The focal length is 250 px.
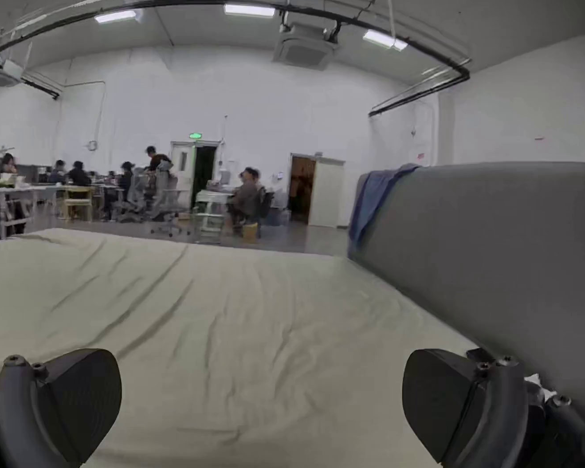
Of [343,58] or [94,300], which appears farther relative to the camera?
[343,58]

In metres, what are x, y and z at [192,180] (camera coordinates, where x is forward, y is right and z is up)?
(6.693, -2.818, 1.533)

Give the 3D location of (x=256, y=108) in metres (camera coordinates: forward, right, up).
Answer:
(6.652, -0.973, 3.642)

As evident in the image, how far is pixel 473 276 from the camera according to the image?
0.61 metres

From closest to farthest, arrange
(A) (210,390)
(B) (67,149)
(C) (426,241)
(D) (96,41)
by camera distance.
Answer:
(A) (210,390) → (C) (426,241) → (D) (96,41) → (B) (67,149)

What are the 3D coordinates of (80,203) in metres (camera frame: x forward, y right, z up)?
(3.794, -4.204, 0.621)

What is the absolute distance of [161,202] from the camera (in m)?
3.63

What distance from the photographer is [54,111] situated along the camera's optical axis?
16.822 feet

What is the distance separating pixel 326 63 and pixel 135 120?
18.609ft

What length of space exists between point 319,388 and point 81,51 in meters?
10.08

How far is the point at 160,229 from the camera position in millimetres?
3980

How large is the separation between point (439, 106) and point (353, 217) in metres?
7.58

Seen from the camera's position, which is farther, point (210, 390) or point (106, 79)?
point (106, 79)

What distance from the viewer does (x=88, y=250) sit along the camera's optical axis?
2.910 ft

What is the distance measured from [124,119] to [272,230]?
220.63 inches

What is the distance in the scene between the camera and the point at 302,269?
3.712ft

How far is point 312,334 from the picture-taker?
592mm

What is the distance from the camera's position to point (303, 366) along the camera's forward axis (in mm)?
462

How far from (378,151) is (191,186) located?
5.85m

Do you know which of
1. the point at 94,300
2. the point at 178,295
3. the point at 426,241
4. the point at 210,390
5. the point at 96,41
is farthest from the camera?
the point at 96,41

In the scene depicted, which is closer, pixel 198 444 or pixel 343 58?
pixel 198 444

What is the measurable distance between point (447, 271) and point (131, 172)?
5077 mm

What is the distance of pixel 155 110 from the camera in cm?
604.8
